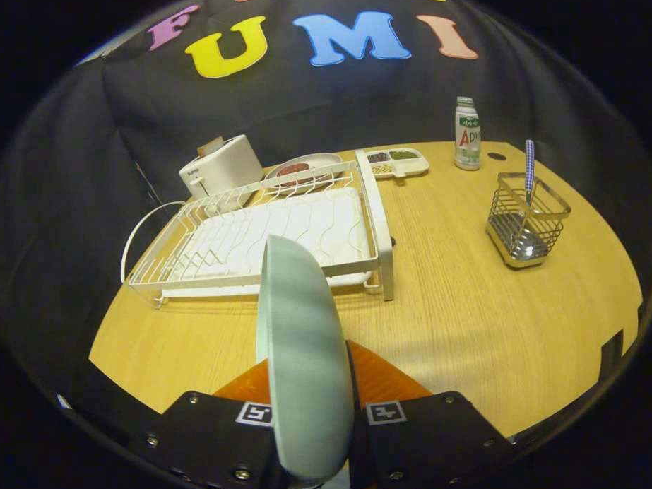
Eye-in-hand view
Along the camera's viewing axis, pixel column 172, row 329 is 11.2 in out.
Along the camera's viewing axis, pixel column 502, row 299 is 7.8 in out.
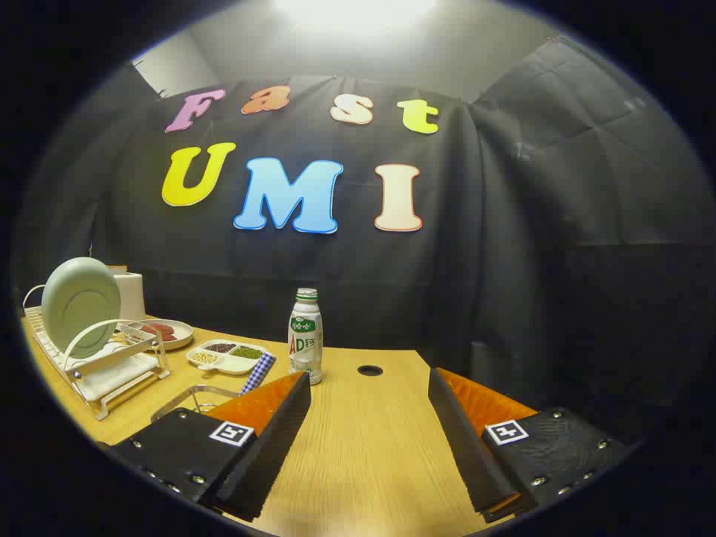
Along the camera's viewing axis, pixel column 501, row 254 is 27.8 in out.
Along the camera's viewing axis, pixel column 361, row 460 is 7.1 in out.
